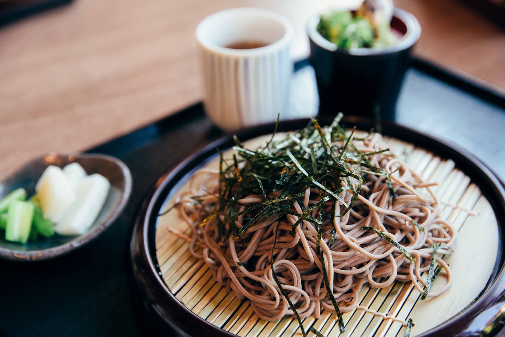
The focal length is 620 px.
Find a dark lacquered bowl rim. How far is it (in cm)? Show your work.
Pixel: (369, 52)
Opposite edges: (310, 40), (419, 33)
Size in pixels = √((419 − 310)² + (40 − 33)²) = 109 px
True size ≈ 8.3 cm
Distance from the camera = focal length × true size / size in pixels = 620 × 8.3 / 109 = 47.2 cm
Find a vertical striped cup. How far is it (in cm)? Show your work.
Pixel: (245, 69)
Opposite edges: (244, 126), (246, 8)
Size in pixels = √((246 − 244)² + (126 − 8)²) = 118 px
True size ≈ 9.1 cm
Distance from the camera = focal length × true size / size in pixels = 620 × 9.1 / 118 = 47.8 cm
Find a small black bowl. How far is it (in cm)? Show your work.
Pixel: (362, 70)
Opposite edges: (318, 92), (419, 35)
Size in pixels = √((419 − 318)² + (92 − 35)²) = 116 px
True size ≈ 8.9 cm
Distance from the camera = focal length × true size / size in pixels = 620 × 8.9 / 116 = 47.6 cm
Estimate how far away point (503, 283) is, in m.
0.34
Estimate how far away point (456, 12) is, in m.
0.64
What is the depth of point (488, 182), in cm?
39.5
